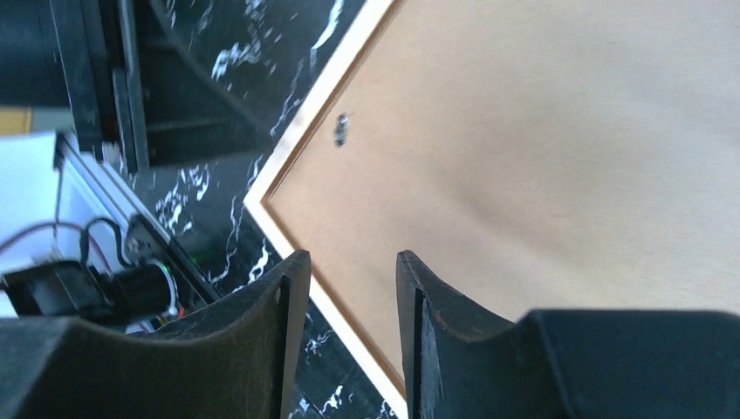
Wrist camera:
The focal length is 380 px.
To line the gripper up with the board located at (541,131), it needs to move 10.0cm right.
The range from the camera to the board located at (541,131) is 20.1cm.
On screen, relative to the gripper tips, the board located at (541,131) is higher.
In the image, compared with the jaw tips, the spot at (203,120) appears higher.
